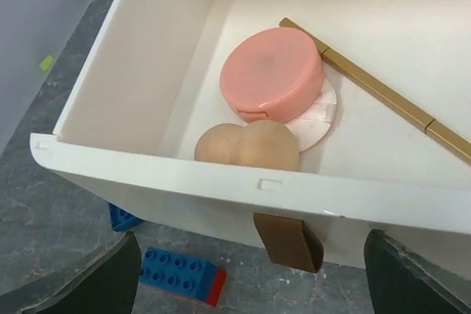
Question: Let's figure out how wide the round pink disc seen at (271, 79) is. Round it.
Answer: Looks like 5 cm.

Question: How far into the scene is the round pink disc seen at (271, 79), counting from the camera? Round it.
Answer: About 22 cm.

